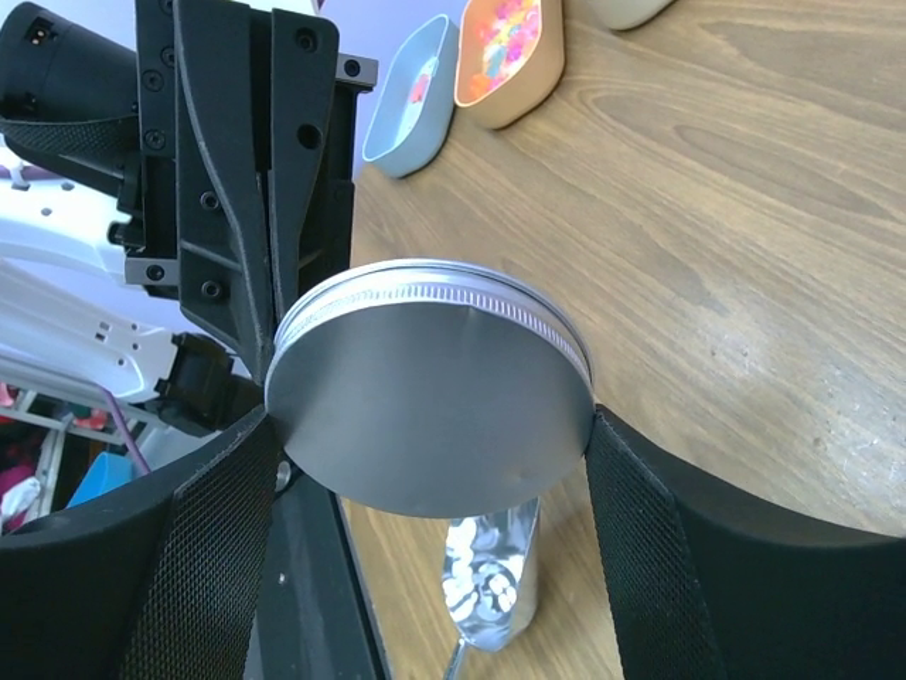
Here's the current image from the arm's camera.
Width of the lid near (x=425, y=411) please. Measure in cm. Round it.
Approx. 8 centimeters.

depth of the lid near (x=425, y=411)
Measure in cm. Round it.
Approx. 13 centimeters.

